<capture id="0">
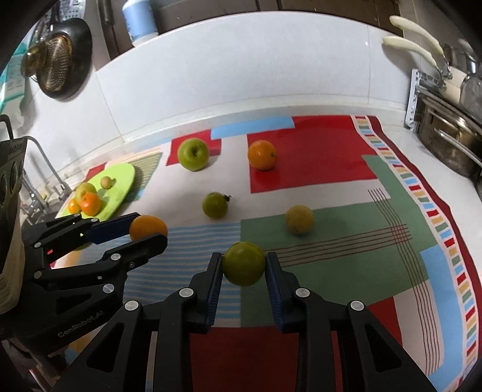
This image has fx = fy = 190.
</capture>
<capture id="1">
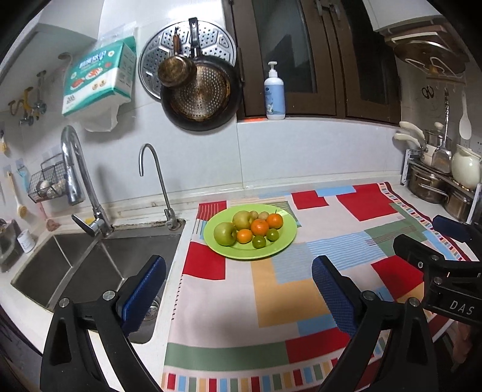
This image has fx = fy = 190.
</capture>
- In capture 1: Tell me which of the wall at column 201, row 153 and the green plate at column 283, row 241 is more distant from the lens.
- the wall
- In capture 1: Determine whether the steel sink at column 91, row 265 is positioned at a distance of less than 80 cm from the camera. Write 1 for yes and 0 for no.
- 1
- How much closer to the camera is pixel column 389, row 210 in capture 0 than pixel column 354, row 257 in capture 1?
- 15.3 cm
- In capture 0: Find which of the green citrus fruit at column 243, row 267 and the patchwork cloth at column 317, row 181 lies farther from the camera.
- the patchwork cloth
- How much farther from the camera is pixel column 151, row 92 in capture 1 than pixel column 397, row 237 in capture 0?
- 28.3 cm
